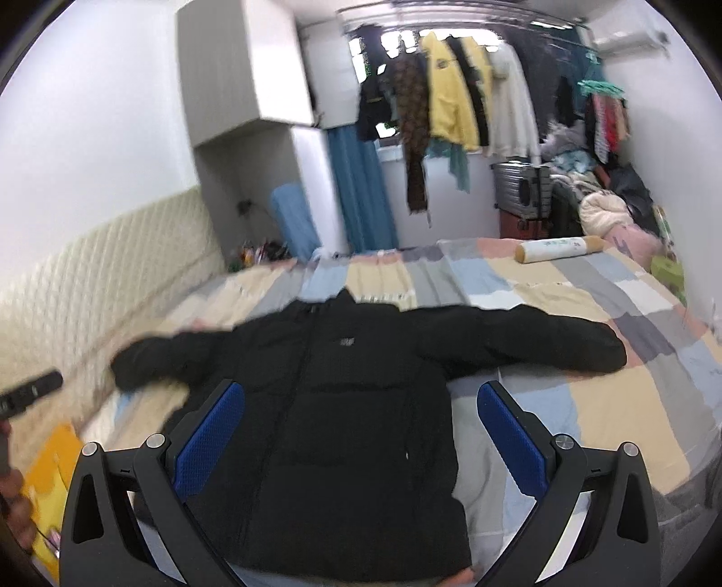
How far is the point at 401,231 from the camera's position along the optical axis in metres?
2.42

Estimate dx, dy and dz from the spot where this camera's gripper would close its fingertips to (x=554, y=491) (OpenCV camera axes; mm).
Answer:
(50, 13, -84)

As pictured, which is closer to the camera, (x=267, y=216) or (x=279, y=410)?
(x=279, y=410)

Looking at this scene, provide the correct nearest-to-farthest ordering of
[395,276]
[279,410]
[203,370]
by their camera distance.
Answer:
[279,410], [203,370], [395,276]

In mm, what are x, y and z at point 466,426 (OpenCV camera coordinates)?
(176, 204, 394)

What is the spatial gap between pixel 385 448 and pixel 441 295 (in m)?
0.50

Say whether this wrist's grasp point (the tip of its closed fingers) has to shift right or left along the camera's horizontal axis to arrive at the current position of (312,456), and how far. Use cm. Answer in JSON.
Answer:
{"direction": "left", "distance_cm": 6.7}

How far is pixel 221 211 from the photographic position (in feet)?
4.56

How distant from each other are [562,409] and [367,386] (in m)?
0.36

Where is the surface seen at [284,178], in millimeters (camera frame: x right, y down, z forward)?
(-434, -727, 1496)

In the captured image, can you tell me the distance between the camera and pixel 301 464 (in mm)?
344

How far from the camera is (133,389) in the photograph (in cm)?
57.4

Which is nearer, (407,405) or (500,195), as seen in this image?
(407,405)

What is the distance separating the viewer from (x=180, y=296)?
3.225ft

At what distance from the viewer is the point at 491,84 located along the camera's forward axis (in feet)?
3.45

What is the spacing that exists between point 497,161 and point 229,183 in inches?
82.05

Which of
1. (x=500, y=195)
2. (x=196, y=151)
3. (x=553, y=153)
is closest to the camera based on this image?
(x=196, y=151)

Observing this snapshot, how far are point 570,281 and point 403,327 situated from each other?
58.3 centimetres

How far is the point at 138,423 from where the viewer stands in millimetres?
487

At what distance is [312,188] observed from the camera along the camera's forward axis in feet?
5.41

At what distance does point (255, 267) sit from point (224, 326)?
15.19 inches

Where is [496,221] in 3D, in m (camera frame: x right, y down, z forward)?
(1.259, -0.720, 2.231)

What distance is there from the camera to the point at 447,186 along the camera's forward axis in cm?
216.3

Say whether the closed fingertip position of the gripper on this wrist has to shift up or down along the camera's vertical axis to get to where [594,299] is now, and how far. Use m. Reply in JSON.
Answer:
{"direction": "up", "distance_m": 0.041}

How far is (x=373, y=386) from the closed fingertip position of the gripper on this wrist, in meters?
0.36

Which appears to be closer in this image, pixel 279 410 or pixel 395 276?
pixel 279 410

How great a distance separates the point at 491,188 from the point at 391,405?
2318 mm
